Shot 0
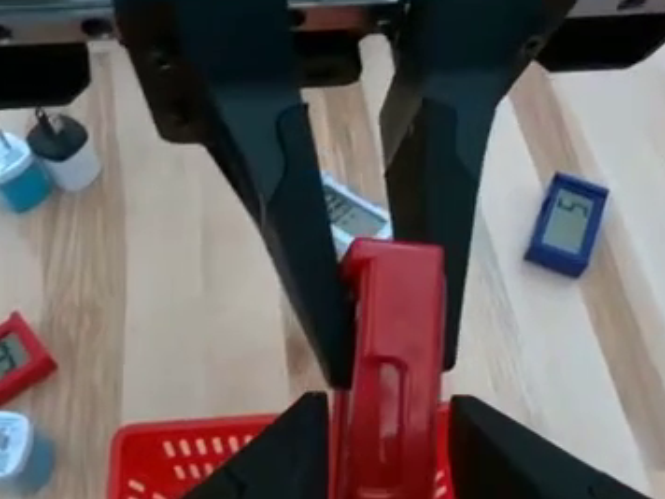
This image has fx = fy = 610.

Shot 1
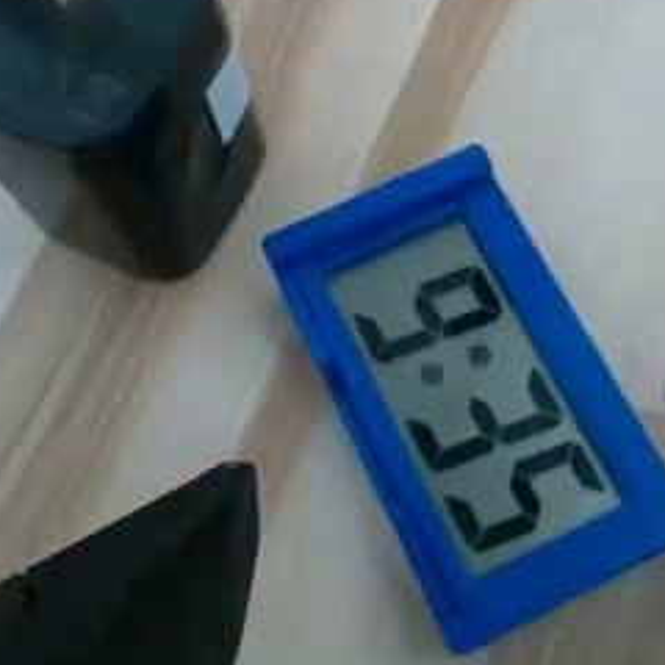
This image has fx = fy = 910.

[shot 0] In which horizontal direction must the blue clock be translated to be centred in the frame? left
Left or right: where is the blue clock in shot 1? right
